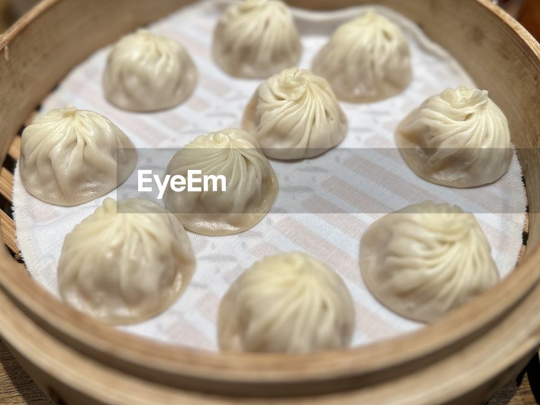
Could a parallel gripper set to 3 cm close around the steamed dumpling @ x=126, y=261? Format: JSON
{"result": false}

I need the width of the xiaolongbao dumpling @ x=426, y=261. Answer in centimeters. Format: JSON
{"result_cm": 4.6}

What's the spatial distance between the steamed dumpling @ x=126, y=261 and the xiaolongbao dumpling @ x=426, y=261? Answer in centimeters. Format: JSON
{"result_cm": 10.4}

